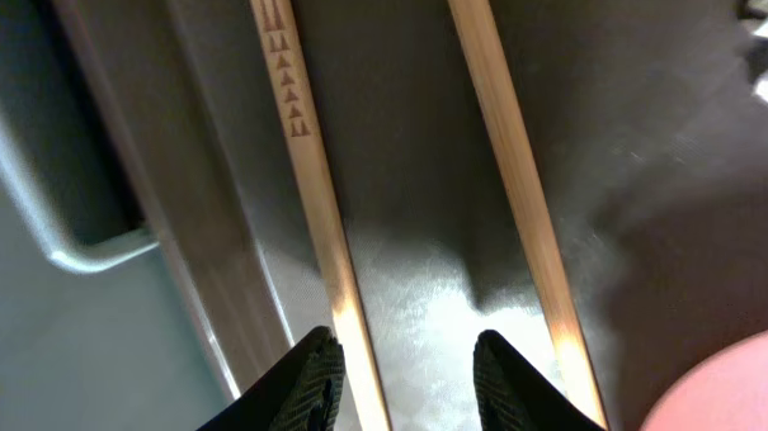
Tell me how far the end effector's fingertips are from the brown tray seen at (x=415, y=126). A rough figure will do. Approx. 5 cm.
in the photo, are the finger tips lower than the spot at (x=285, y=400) No.
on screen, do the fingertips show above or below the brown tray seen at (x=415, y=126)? Below.
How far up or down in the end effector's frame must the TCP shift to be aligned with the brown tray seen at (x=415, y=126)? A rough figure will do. 5 cm up.
